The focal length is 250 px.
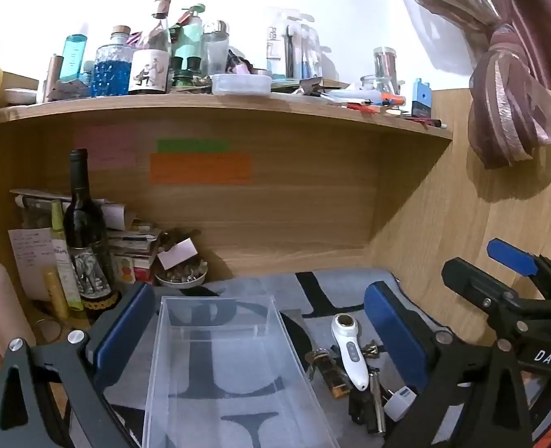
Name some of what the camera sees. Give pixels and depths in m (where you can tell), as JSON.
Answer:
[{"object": "white plug", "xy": [401, 401], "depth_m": 0.237}, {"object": "empty clear plastic bin", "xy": [235, 381]}]

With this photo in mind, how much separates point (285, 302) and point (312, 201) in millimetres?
234

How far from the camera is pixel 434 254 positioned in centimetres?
42.3

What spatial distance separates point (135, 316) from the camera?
0.275 ft

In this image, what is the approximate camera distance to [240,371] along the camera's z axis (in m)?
0.305

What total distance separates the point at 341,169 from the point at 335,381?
44.1 cm

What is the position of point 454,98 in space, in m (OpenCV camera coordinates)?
(0.334, -0.221, 0.331)

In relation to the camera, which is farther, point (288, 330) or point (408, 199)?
point (408, 199)

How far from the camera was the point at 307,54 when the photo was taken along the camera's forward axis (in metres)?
0.419

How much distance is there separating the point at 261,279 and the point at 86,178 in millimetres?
396

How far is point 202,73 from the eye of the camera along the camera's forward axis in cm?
32.3

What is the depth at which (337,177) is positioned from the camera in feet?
1.849

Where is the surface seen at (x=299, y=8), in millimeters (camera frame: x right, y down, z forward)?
(66, -493, 420)

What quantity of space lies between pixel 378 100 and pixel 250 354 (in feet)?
1.368

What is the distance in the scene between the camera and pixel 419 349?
69 millimetres

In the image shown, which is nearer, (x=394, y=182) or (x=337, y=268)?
(x=394, y=182)

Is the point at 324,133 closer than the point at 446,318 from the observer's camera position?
No

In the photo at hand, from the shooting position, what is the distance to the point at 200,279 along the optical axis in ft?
1.501
